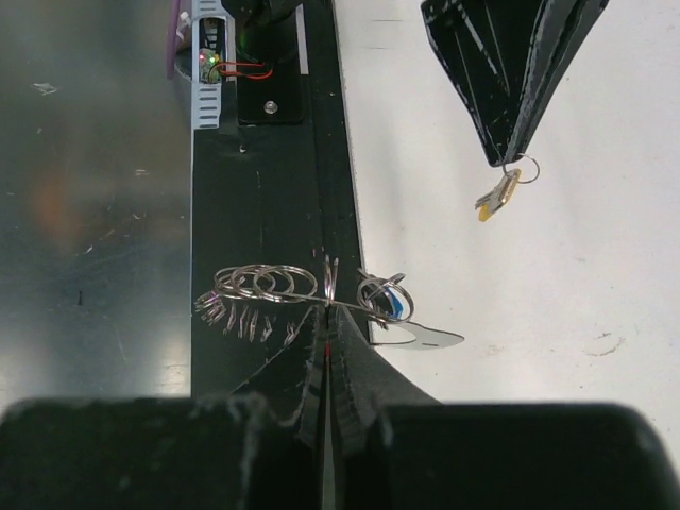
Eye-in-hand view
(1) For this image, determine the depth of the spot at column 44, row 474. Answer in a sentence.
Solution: The photo places the spot at column 44, row 474 at a depth of 2.9 cm.
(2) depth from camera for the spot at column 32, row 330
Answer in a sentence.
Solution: The spot at column 32, row 330 appears at a camera distance of 40.0 cm.
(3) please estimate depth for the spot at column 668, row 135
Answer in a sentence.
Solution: The spot at column 668, row 135 is at a depth of 54.0 cm.
